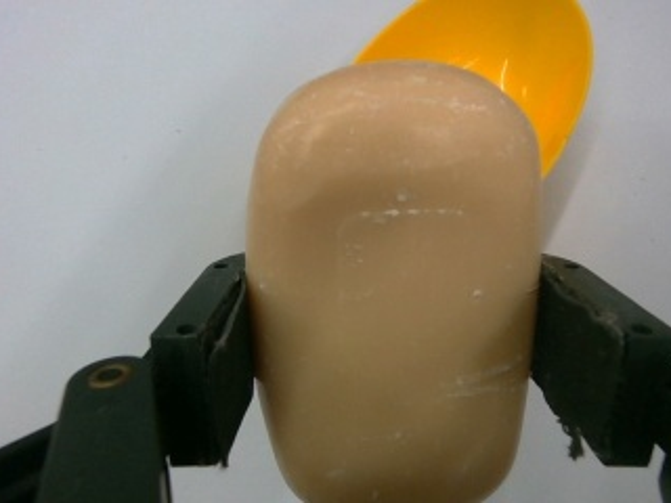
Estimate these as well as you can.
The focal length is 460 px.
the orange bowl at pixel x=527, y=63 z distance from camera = 6.6 inches.
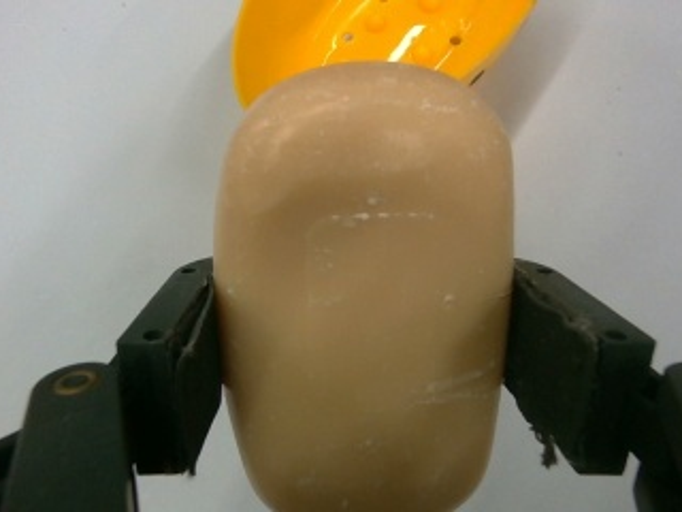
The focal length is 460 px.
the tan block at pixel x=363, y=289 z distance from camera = 3.1 inches.
